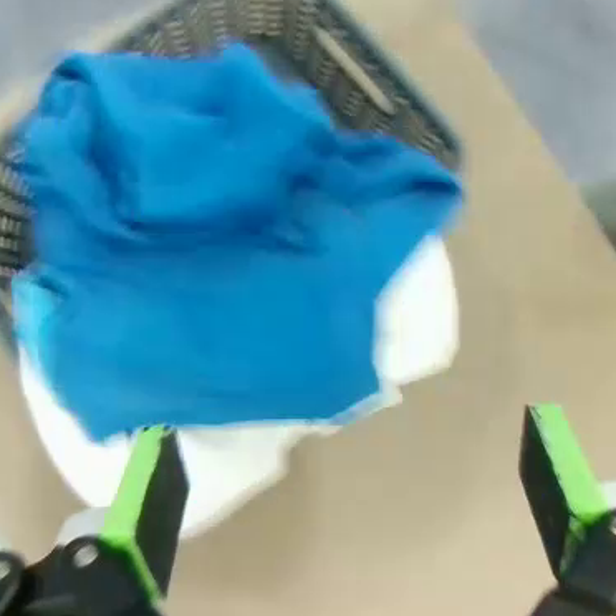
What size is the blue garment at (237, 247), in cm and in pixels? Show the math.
Real span ≈ 19.6 cm
Edges: (227, 49), (246, 421)
Span in pixels = √((246 - 227)² + (421 - 49)²) = 372 px
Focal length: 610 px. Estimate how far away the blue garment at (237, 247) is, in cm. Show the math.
Distance = focal length × real span / span in pixels = 610 × 19.6 / 372 = 32.1 cm
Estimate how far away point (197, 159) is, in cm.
28.4
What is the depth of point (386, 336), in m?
0.373
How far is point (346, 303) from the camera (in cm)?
31.1
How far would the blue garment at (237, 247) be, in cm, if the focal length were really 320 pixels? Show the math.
Distance = focal length × real span / span in pixels = 320 × 19.6 / 372 = 16.9 cm
